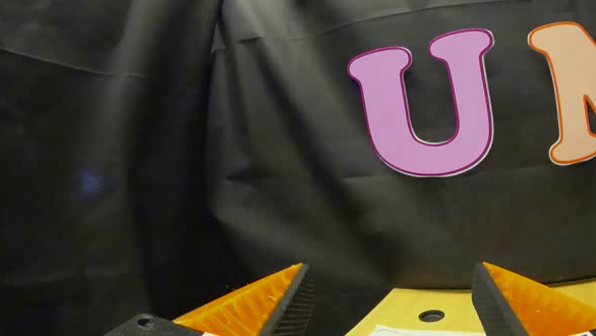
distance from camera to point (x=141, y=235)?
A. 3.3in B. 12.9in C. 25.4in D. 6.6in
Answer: C
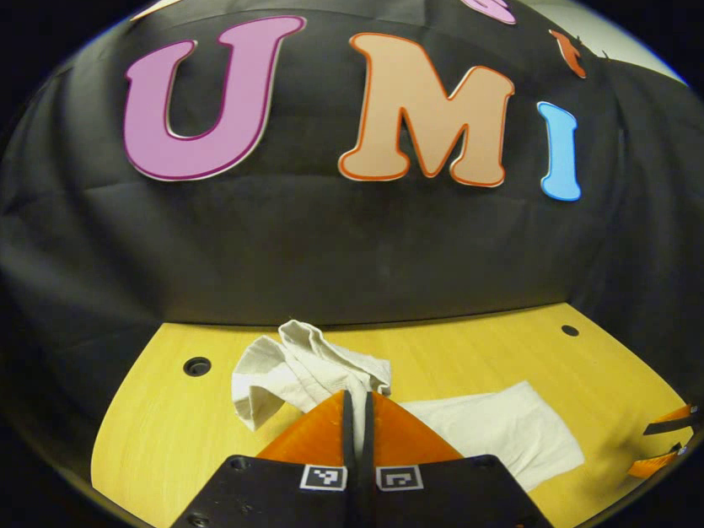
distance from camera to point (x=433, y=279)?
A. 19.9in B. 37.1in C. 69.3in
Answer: A
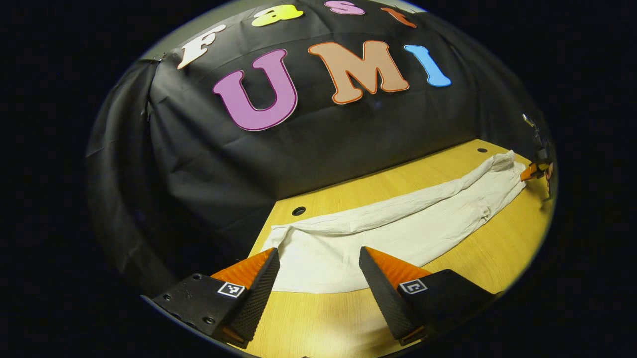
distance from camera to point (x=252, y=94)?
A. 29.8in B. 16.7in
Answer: B
